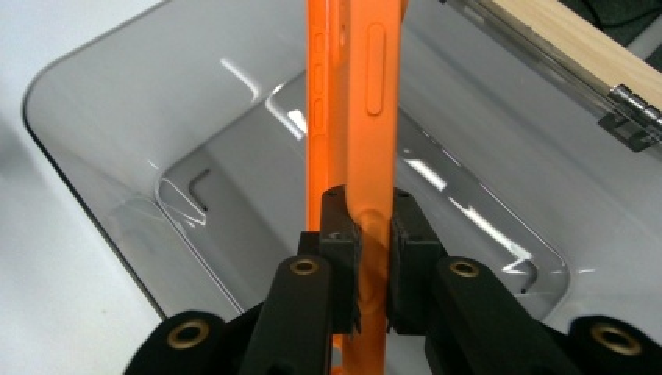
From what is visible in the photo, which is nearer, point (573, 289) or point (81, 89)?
point (81, 89)

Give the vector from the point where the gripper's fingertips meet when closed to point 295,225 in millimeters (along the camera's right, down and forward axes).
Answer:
(-30, 17, 97)

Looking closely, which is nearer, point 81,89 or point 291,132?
point 81,89

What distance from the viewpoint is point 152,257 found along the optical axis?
0.665 ft

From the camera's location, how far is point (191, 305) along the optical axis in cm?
19.4

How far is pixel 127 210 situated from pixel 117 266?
35mm

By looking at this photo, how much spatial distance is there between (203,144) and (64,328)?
5.17 inches

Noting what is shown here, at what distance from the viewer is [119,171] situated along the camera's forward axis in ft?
0.724

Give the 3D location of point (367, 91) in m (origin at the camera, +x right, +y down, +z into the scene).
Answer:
(0.008, -0.020, 0.071)

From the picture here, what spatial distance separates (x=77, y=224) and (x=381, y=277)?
0.700 ft

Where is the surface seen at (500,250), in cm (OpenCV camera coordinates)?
(10.4, 3.9, 20.7)

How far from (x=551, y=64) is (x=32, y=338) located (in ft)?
0.978

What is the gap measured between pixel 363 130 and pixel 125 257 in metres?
0.191

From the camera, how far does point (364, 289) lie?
0.080m

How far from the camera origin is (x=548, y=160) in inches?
8.98

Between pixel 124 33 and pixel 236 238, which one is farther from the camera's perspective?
pixel 236 238

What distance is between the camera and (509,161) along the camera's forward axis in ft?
0.745

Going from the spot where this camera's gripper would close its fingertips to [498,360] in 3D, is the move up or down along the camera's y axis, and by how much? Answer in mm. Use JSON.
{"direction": "down", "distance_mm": 18}

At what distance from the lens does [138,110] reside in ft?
0.560

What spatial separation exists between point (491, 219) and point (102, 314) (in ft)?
0.781

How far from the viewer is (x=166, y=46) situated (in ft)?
0.525

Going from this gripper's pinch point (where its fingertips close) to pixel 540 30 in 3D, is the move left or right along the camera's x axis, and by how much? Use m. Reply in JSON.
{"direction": "right", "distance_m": 0.081}

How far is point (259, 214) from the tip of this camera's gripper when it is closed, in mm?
113

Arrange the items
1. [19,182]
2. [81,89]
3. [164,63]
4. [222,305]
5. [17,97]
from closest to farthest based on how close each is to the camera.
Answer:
[81,89], [164,63], [222,305], [19,182], [17,97]

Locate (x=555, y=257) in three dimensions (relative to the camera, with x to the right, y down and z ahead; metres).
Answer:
(0.137, 0.043, 0.207)

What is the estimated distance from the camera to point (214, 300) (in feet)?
0.639

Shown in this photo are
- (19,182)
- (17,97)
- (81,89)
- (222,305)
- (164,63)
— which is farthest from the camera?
(17,97)
